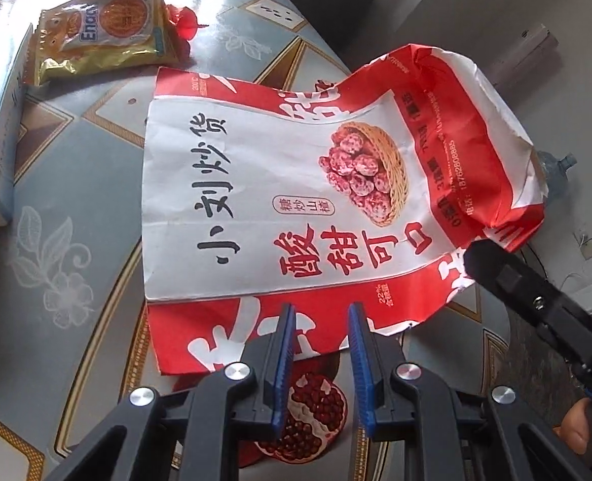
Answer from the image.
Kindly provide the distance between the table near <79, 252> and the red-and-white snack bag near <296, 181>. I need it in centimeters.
11.5
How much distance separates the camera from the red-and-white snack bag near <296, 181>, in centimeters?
16.7
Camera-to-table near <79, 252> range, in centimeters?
10.8
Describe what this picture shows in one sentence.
A robot gripper's dark fingers are over a patterned tabletop where a red-and-white paper bag with Chinese writing lies, with a gold-colored packet behind it.
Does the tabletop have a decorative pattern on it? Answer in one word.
Yes
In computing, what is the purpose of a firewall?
A firewall monitors network traffic and blocks connections that its rules don't allow.
